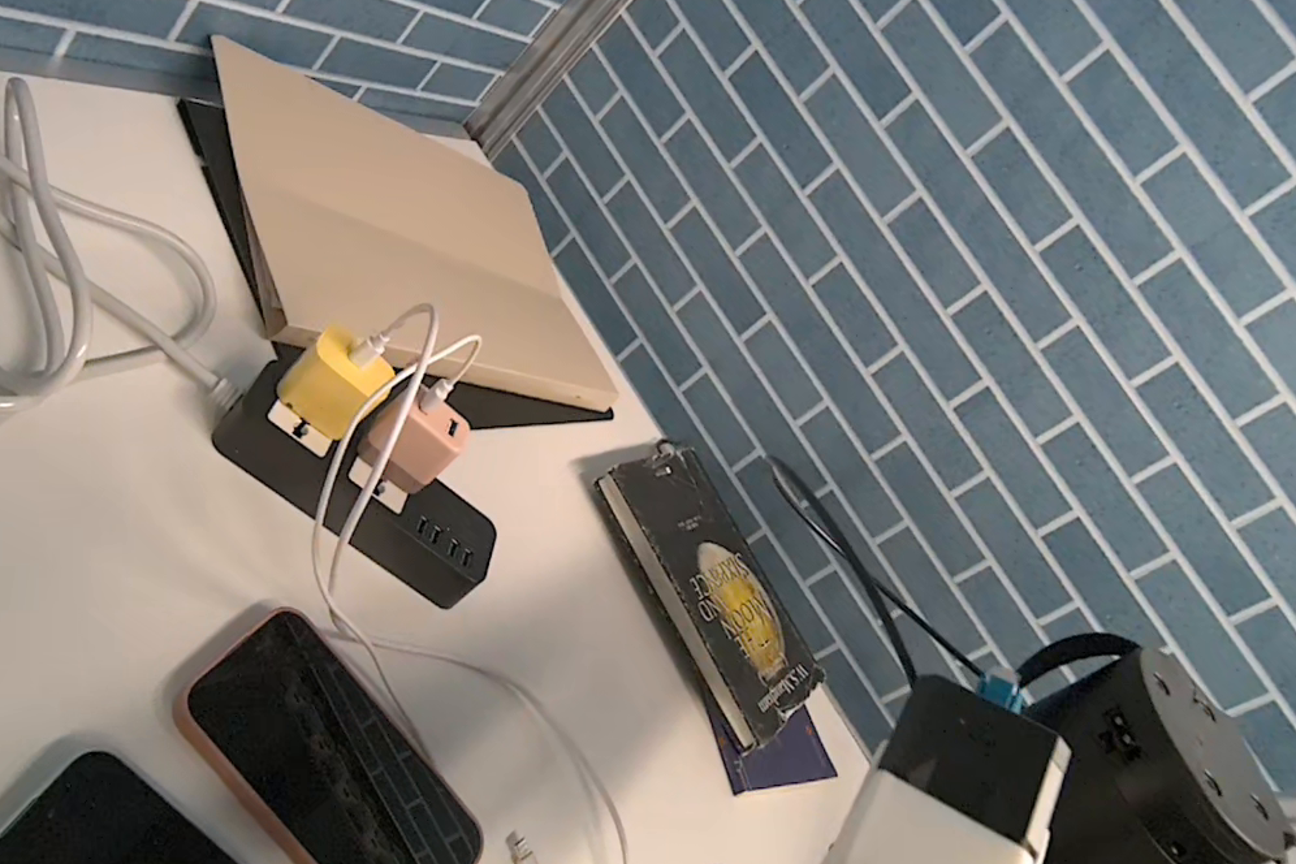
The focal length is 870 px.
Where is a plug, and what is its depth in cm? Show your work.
Pixel: (320, 396)
Edge pixels: (293, 435), (362, 339)
Size in the image = sqrt((362 - 293)**2 + (435 - 339)**2) = 118 px
Actual size ~ 6.2 cm
Distance = focal length * actual size / size in the image = 870 * 6.2 / 118 = 45.7 cm
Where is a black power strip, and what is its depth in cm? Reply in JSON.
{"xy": [433, 541], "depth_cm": 47.6}
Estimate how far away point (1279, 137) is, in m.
0.617
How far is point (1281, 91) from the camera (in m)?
0.613
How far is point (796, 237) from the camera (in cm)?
78.0
